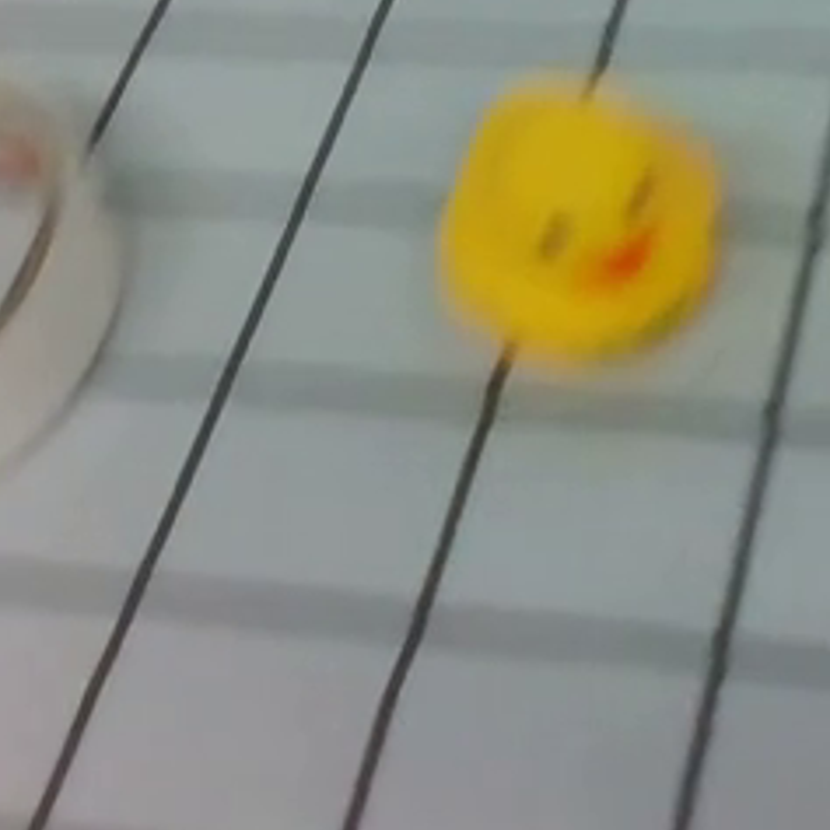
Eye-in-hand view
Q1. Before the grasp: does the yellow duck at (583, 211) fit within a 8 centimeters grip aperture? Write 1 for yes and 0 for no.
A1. 1

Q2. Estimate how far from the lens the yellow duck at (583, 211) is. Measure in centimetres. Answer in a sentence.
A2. The camera is 33.6 centimeters from the yellow duck at (583, 211).

